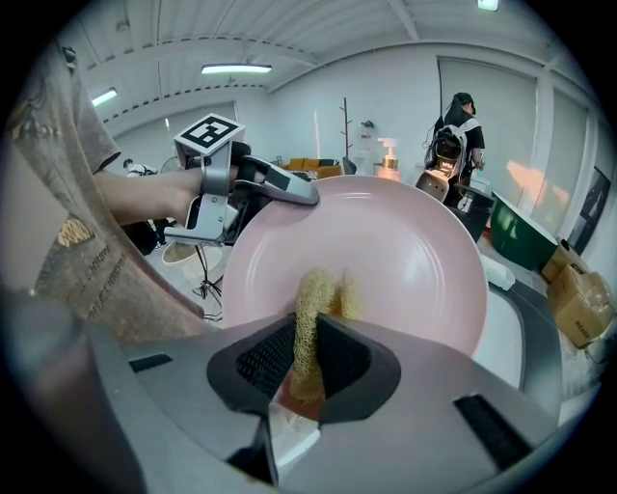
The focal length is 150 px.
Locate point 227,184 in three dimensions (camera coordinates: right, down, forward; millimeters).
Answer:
(-80, -59, 129)

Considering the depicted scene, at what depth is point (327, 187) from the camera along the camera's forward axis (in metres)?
0.195

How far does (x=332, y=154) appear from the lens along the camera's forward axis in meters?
2.868

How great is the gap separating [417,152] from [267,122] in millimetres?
3844

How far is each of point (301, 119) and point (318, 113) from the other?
1.741 ft

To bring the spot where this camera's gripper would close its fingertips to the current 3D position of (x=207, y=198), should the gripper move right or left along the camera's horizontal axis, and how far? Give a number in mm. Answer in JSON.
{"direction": "left", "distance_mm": 96}

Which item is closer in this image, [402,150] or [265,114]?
[402,150]

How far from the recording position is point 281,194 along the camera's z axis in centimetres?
16.4

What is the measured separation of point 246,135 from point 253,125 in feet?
1.091

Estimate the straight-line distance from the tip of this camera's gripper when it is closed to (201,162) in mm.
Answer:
166

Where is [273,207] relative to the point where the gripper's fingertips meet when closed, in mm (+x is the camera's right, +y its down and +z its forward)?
(-36, -98, 72)

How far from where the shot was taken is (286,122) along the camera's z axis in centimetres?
313.8

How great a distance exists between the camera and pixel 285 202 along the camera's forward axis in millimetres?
181

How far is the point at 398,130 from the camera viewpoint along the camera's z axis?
1777 mm

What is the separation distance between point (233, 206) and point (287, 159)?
14.416ft

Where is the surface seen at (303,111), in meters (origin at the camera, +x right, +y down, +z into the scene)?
(-0.094, -3.076, 2.702)

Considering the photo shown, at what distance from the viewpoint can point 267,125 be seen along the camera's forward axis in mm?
3400

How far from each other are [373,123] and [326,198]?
2.900 metres

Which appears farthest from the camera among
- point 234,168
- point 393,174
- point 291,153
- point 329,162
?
point 291,153

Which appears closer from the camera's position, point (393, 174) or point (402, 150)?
point (393, 174)

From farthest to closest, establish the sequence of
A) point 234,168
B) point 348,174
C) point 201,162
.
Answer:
point 348,174 → point 234,168 → point 201,162

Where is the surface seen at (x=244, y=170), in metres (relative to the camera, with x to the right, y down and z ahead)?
(-0.071, -0.083, 0.147)

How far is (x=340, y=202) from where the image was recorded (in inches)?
7.73

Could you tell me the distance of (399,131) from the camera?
5.824 feet

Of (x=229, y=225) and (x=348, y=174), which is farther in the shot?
(x=348, y=174)

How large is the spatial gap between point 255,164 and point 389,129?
9.379ft
